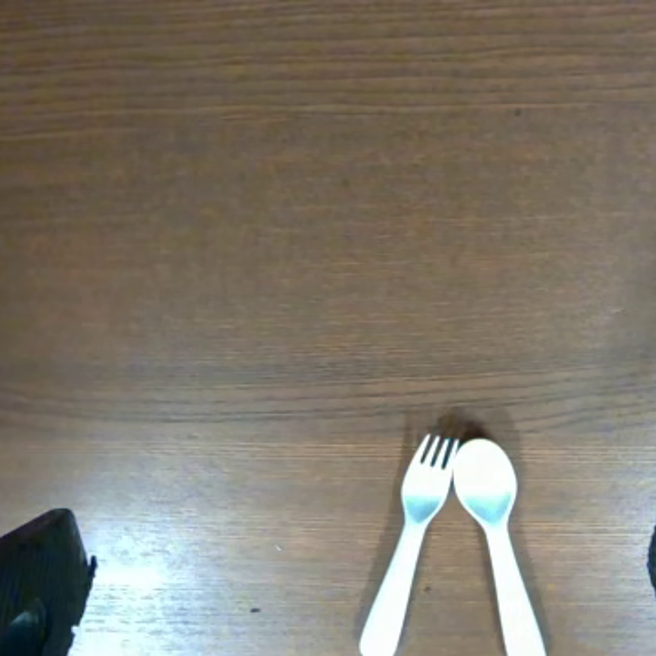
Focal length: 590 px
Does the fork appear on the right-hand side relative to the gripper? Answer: yes
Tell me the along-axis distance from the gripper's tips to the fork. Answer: 194 millimetres
